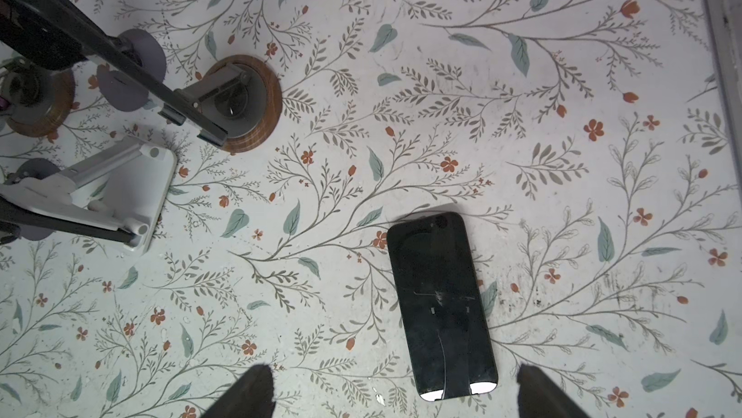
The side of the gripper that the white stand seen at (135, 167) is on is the left.
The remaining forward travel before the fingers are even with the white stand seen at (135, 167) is 24.2 cm.
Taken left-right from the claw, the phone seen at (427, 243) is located 3.1 cm to the right.
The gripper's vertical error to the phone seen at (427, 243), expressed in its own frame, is 6.1 cm down.
